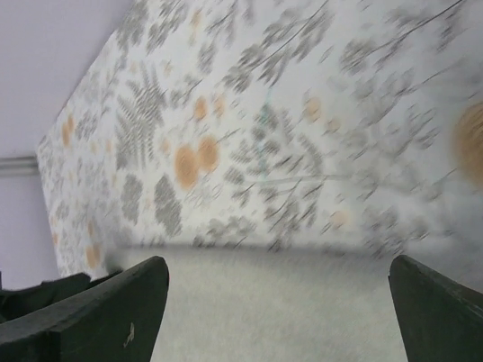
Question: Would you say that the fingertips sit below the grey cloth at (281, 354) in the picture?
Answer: No.

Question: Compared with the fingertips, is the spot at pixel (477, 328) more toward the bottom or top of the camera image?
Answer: Bottom.

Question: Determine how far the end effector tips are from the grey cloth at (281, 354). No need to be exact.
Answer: 0.16 meters.

